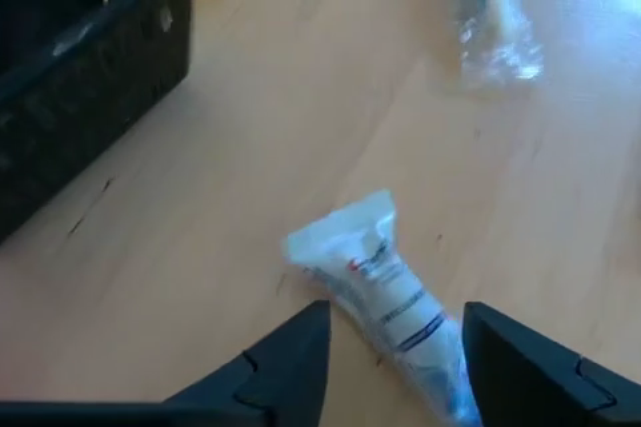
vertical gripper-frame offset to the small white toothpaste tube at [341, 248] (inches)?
Up 0.5 in
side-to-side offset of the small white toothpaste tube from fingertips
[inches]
Left 0.6 in
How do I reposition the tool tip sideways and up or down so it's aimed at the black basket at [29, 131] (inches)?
Left 3.4 in, up 1.8 in
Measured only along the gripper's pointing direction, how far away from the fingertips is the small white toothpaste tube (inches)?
~0.7 in
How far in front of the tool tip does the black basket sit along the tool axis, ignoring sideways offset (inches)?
~0.3 in
